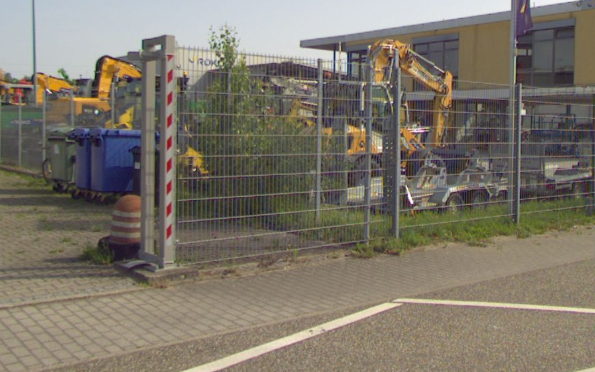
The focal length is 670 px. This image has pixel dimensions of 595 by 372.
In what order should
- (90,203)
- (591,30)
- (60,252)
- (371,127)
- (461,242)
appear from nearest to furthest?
1. (60,252)
2. (371,127)
3. (461,242)
4. (90,203)
5. (591,30)

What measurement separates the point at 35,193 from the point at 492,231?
9.48 metres

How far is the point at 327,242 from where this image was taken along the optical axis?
314 inches

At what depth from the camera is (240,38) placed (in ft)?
36.8

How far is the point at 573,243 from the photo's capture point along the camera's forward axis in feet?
28.2

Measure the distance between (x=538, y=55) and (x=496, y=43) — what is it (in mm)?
4039

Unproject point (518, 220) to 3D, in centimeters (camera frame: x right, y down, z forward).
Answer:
(321, 48, 965)

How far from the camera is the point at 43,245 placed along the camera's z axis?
25.8 feet

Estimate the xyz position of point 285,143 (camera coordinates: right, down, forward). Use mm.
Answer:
(-184, -632, 10179)

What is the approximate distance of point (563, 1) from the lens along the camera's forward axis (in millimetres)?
33682

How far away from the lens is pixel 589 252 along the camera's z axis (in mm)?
7919

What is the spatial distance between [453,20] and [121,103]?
2906 centimetres

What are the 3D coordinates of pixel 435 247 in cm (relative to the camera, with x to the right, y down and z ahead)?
(164, 70, 796)

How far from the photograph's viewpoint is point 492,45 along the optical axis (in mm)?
37362

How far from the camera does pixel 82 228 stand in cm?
915

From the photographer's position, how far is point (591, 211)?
11.5 meters

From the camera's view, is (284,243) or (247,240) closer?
(284,243)

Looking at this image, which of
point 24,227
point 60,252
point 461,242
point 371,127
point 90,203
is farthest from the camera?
point 90,203

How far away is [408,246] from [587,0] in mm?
29681

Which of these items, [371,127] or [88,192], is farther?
[88,192]

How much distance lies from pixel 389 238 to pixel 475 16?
3326cm

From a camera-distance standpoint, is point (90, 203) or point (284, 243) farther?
point (90, 203)

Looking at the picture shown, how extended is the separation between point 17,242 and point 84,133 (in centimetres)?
483
